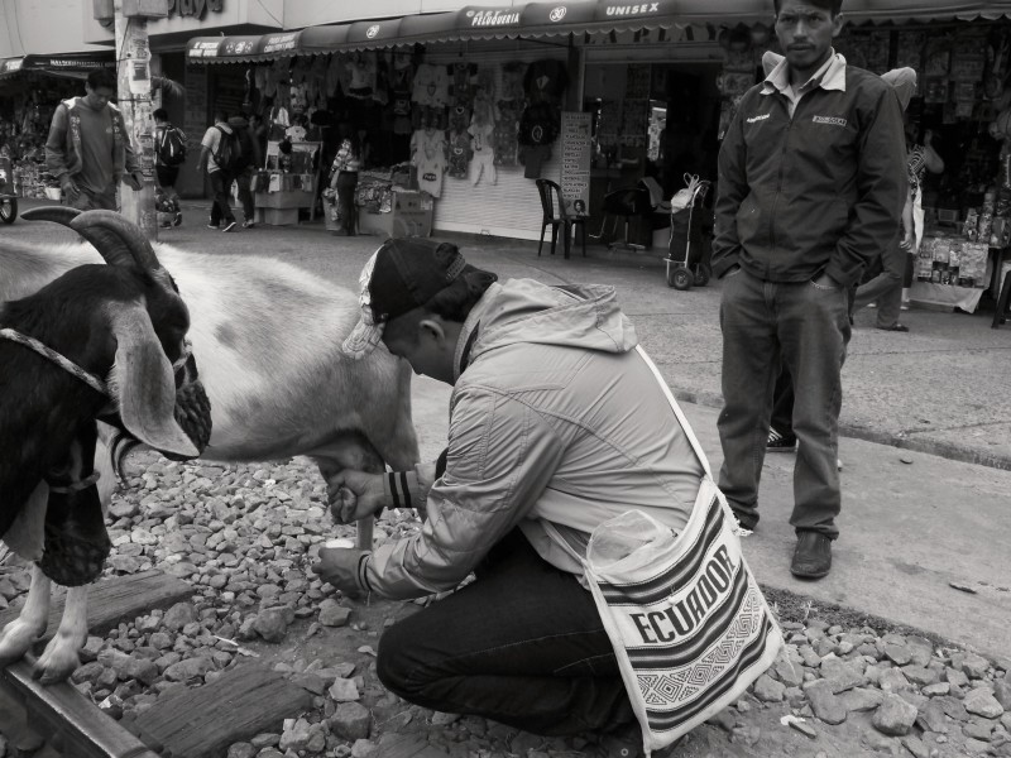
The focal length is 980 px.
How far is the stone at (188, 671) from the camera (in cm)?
320.3
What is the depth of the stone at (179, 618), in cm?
352.5
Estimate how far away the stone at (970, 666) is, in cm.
331.1
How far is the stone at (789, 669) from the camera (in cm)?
325.3
